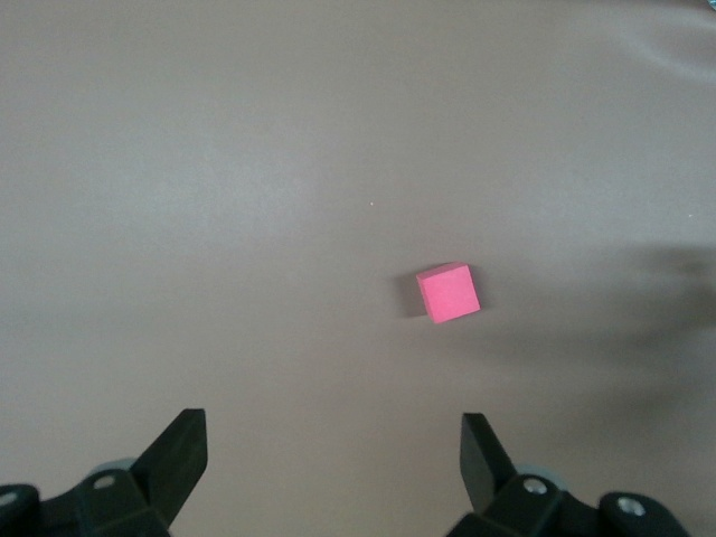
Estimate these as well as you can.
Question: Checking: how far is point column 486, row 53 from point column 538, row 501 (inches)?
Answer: 23 in

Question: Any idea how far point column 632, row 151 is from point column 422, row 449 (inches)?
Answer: 20 in

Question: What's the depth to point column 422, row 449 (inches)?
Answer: 24 in

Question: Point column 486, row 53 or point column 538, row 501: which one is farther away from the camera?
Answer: Point column 486, row 53

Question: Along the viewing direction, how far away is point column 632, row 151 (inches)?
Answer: 23 in

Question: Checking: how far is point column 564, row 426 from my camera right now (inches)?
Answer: 24 in

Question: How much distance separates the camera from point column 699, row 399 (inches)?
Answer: 24 in

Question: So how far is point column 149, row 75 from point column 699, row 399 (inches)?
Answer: 35 in

